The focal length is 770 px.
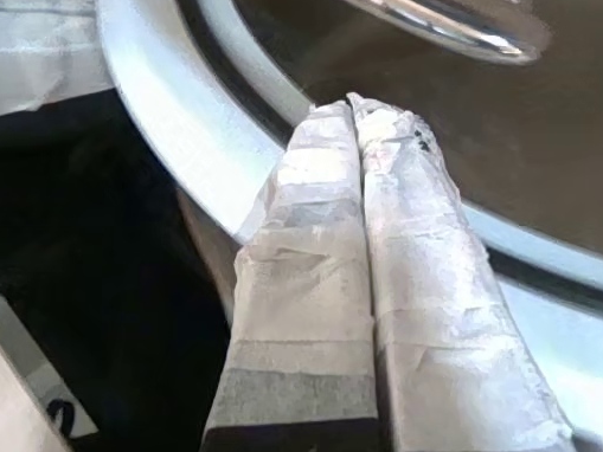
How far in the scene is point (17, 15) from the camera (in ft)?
0.659

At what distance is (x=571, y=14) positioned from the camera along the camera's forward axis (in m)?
0.362

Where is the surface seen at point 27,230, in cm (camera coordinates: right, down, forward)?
(-13.7, 0.2, 38.3)

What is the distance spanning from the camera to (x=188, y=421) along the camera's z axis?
0.318m

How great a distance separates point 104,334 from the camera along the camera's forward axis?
345 mm

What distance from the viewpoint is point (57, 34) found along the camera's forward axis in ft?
0.658

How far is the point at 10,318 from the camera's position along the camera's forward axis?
352 millimetres

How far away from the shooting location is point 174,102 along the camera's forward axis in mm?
173

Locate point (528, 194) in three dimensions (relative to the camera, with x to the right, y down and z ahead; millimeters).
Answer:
(95, -13, 318)

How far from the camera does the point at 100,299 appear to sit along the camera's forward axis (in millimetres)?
356

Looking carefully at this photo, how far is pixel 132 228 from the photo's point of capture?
0.382m
